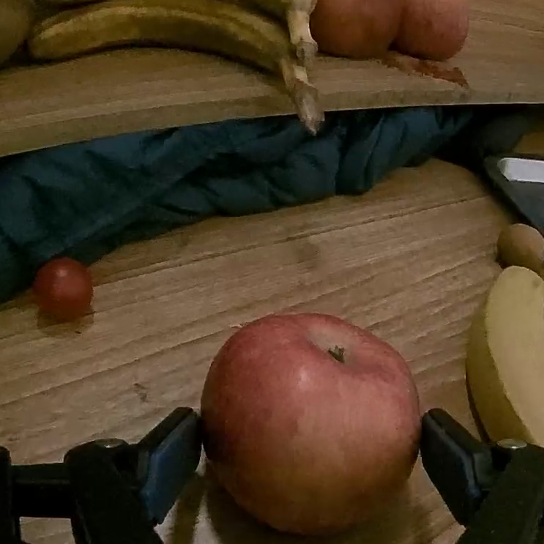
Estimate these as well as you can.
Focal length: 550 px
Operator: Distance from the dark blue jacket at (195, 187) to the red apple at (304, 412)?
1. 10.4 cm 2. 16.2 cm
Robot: 2.
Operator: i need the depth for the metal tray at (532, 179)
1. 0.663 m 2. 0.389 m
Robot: 2.
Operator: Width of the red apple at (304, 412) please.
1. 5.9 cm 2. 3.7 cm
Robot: 1.
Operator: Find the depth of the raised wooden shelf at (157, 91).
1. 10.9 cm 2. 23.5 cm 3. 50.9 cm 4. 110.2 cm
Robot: 2.
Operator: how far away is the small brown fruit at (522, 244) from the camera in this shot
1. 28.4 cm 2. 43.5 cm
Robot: 1.
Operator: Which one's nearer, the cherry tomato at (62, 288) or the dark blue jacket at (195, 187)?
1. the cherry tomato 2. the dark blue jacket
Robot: 1.
